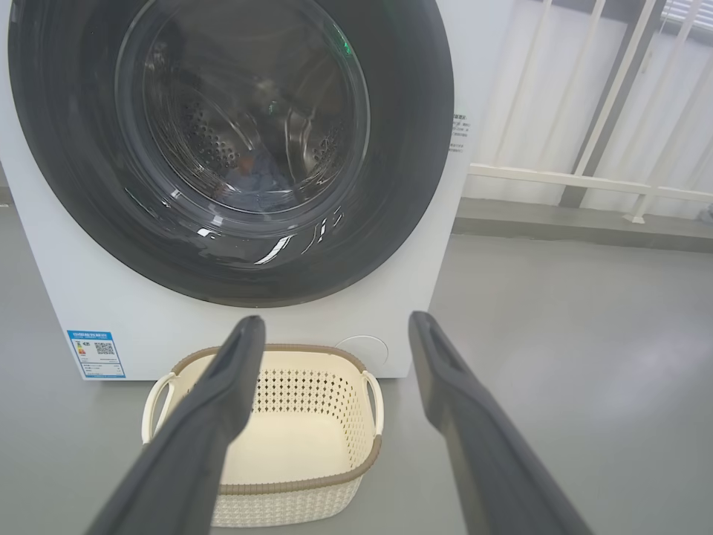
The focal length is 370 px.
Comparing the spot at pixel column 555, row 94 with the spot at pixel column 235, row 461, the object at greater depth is the spot at pixel column 555, row 94.
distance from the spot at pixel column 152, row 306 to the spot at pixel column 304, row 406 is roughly 28 centimetres
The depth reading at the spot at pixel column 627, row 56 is 119 centimetres.
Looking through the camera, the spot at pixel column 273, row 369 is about 55 centimetres away.
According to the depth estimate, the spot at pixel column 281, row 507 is 38 centimetres from the camera.
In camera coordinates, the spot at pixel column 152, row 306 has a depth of 50 centimetres.
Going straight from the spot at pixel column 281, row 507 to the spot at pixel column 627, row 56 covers 163 centimetres.
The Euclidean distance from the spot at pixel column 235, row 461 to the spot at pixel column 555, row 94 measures 145 centimetres.
